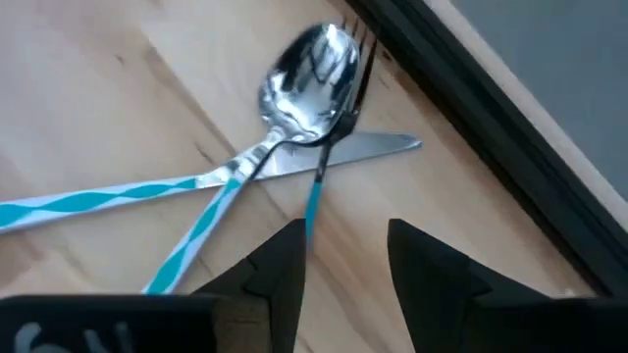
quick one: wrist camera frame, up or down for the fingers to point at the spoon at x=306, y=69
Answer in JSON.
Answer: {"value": "up"}
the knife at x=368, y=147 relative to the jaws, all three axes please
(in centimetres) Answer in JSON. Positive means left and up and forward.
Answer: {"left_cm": -1.3, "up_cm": 1.5, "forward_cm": 5.1}
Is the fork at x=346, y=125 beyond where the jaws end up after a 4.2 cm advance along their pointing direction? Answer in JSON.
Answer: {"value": true}
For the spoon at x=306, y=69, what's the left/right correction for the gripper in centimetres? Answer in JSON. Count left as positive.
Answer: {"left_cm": 1.6}
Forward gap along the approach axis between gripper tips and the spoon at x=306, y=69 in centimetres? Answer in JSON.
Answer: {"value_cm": 4.8}
